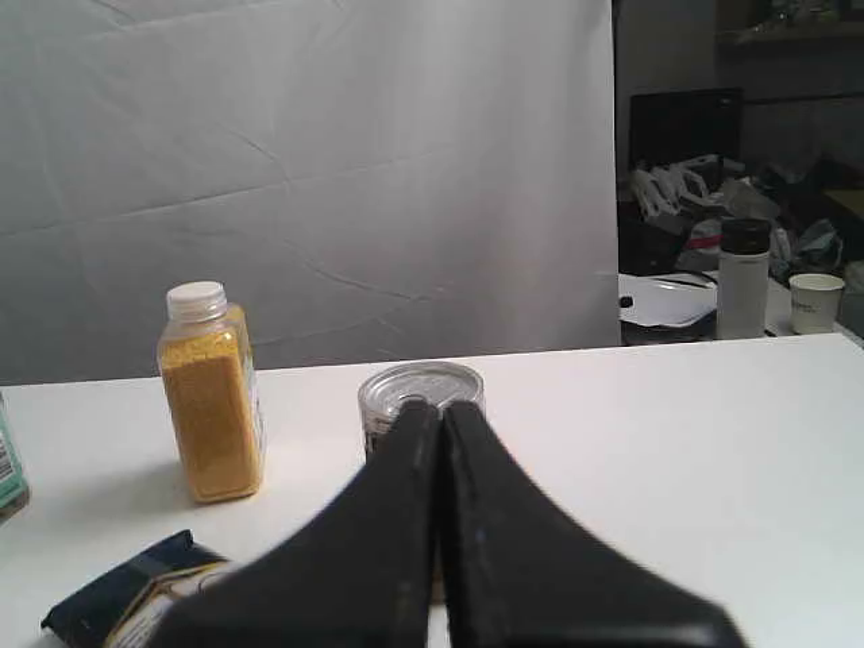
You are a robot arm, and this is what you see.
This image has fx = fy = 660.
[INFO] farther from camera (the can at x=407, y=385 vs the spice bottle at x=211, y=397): spice bottle
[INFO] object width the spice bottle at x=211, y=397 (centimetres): 6.2
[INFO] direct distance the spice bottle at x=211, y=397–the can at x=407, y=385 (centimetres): 16.7
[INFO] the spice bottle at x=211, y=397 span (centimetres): 16.9
